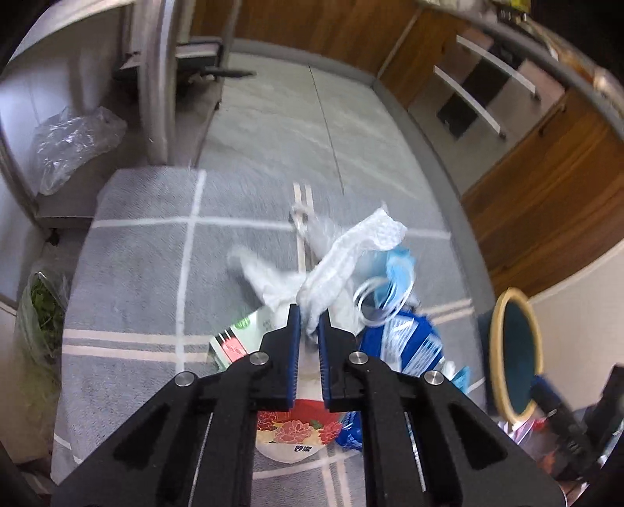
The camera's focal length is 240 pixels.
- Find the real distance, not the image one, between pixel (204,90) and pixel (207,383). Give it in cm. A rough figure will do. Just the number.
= 74
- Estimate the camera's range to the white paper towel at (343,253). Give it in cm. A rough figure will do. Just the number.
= 13
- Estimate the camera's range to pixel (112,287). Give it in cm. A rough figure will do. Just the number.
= 16
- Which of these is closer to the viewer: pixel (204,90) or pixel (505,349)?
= pixel (505,349)
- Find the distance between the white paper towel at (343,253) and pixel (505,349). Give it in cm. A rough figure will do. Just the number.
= 52
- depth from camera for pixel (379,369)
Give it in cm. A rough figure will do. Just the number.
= 7
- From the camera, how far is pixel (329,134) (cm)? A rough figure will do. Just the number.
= 80
